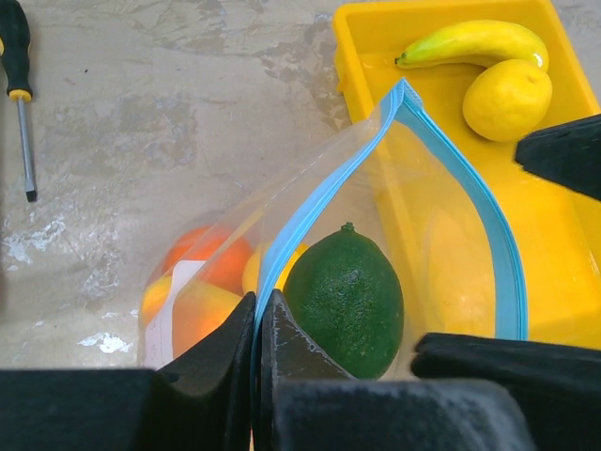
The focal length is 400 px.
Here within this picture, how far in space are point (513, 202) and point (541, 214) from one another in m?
0.033

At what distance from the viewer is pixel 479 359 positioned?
0.252 ft

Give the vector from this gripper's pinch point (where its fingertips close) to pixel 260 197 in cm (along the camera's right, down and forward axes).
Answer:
(-2.4, -5.1, 22.5)

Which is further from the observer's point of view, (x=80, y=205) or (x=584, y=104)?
(x=584, y=104)

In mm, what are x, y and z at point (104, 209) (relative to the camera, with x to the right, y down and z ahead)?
(-177, -15, 356)

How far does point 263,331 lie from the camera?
4.07 inches

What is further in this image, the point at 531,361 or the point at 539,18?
the point at 539,18

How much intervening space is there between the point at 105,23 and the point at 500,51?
403 mm

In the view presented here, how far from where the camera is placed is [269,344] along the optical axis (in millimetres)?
93

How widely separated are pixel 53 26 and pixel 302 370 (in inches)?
18.34

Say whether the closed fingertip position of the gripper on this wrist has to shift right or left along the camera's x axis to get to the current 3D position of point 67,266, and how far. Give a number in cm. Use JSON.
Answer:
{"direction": "left", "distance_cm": 18.7}

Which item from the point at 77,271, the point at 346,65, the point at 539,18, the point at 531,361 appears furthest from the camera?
the point at 539,18

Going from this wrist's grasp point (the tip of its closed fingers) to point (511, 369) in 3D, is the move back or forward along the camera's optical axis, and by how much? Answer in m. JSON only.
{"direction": "back", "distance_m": 0.076}

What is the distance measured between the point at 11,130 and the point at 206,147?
0.177m

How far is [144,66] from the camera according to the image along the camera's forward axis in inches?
15.85

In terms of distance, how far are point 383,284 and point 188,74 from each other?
1.032ft

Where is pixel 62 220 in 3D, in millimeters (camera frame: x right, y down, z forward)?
(-210, -5, 346)

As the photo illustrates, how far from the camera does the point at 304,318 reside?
0.659 feet

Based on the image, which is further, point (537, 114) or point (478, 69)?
point (478, 69)

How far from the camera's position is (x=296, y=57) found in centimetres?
43.7

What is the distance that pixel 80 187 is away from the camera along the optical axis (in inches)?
14.05

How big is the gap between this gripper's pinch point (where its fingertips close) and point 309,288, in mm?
62

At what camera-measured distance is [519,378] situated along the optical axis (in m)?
0.071

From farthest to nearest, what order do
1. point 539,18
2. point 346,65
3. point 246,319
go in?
point 539,18
point 346,65
point 246,319

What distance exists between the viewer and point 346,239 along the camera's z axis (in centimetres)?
22.1

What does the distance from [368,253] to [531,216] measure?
299 mm

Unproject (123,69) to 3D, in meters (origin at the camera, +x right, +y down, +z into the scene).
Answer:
(-0.178, -0.157, 0.397)
